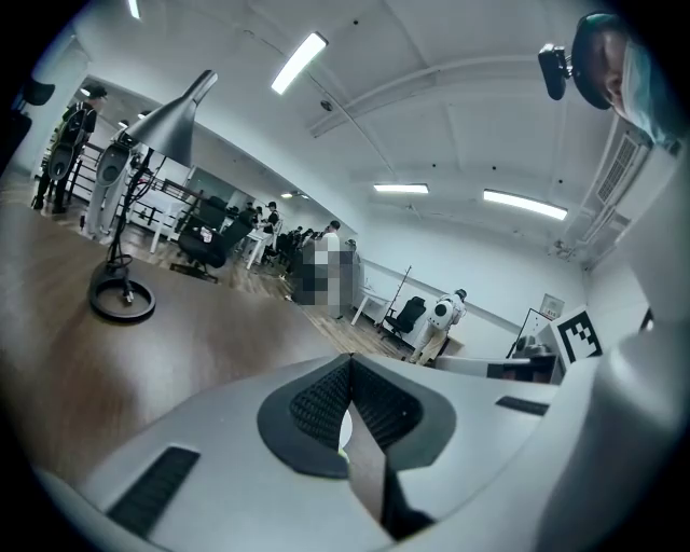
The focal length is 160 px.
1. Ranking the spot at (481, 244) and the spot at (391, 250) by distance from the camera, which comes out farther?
The spot at (391, 250)
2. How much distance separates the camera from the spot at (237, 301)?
1.5 feet
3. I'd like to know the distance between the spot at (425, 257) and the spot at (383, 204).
7.4 feet
